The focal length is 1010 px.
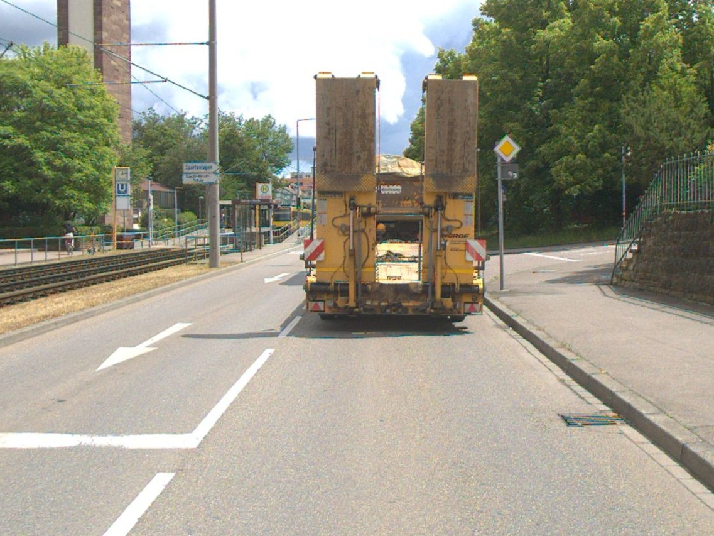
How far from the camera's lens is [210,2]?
108 feet

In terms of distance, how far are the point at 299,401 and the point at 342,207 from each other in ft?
17.5

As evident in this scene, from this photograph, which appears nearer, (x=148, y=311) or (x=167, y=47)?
(x=148, y=311)

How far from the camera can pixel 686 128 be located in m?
21.8

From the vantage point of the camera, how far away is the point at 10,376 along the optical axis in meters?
10.5

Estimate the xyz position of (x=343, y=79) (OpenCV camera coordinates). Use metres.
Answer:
(-0.18, -2.43, 13.62)

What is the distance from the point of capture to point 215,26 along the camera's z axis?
33.1 meters

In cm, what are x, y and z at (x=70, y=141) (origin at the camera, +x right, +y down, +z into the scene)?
(-1605, -677, 5702)

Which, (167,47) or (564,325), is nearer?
(564,325)

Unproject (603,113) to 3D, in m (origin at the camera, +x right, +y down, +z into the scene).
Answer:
(10.61, -6.34, 43.12)

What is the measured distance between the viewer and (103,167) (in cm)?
5778

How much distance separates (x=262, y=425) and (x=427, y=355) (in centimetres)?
430

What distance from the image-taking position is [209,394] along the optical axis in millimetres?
9198

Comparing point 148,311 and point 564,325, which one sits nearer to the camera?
point 564,325

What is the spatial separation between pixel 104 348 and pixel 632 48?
3600 centimetres

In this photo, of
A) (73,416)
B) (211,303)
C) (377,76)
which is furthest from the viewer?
(211,303)

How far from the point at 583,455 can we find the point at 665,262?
12.2m

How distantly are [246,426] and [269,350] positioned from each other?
4.61 m

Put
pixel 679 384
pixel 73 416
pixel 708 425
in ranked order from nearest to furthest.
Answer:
pixel 708 425 → pixel 73 416 → pixel 679 384

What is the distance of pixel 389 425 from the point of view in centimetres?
792

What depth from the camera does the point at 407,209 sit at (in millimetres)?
24963

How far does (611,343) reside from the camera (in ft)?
38.4

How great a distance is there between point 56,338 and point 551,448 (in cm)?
840
